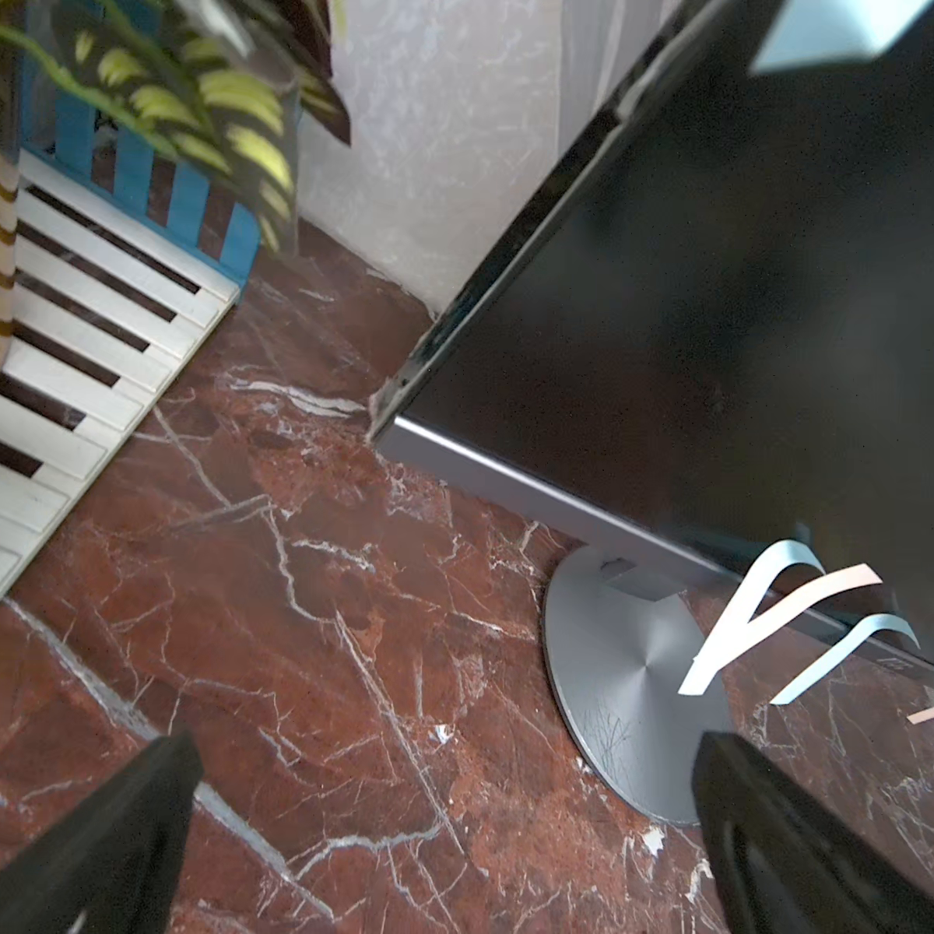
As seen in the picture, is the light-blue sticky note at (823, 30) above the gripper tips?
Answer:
Yes
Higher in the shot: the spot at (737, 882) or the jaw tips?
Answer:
The jaw tips
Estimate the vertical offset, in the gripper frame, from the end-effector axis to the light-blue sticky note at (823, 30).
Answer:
0.107 m up
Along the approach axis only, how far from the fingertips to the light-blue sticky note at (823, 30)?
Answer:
~0.035 m
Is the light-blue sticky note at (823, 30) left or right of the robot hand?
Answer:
Right
